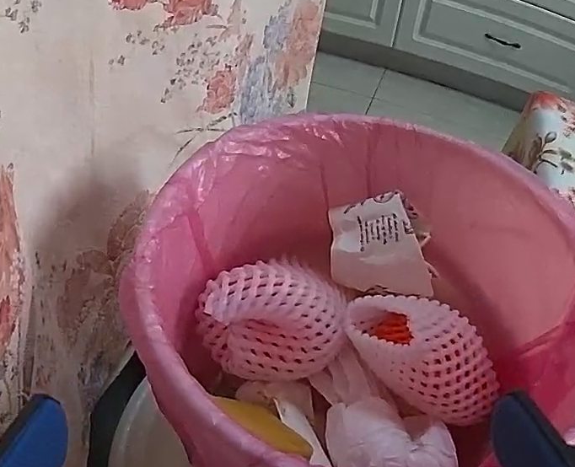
Operator: Along the viewing direction, how far away is the spot at <255, 219>? Round it.
Robot: 0.33 m
Operator: Please tell me the depth of the spot at <548, 73> as seen from the camera. Round it.
Robot: 1.60 m
Operator: Quick one: depth of the spot at <411, 34>? Round it.
Robot: 1.71 m
